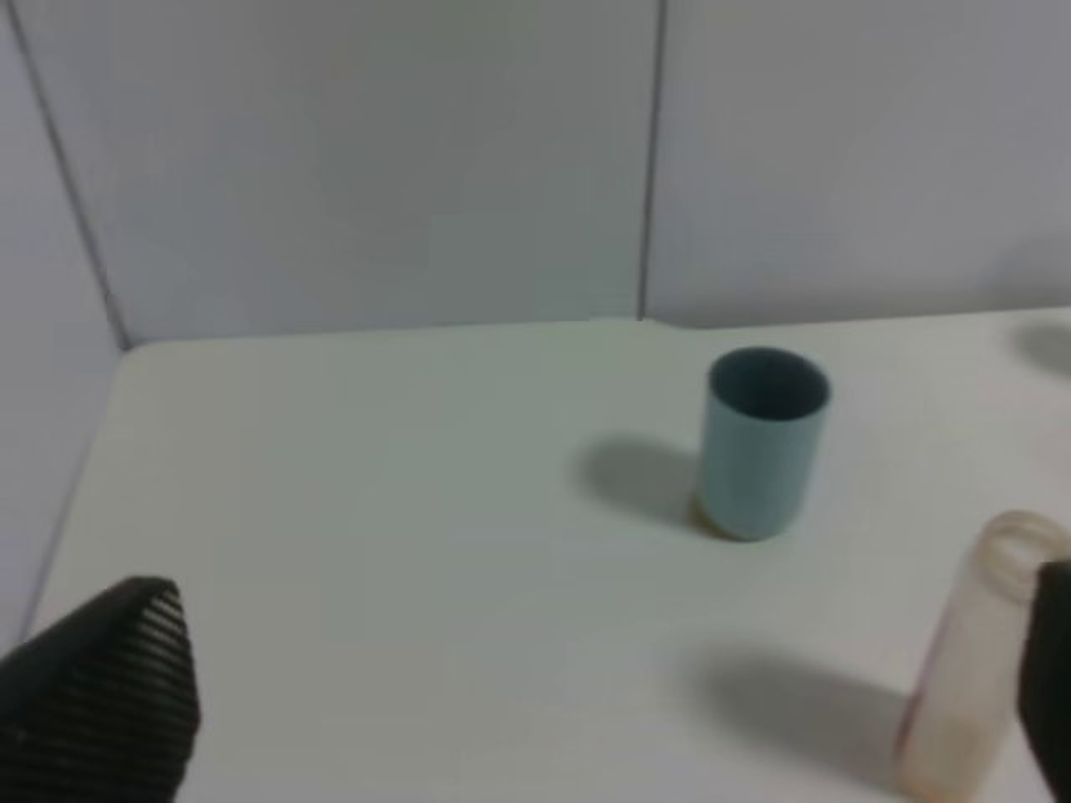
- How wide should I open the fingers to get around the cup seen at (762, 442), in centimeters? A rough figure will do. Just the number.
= 6
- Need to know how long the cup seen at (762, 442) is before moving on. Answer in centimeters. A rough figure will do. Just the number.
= 11
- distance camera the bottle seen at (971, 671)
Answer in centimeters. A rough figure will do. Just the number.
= 42
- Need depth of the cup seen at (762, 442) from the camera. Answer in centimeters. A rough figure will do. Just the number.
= 54
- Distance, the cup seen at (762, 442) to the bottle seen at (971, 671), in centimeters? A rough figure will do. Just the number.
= 16
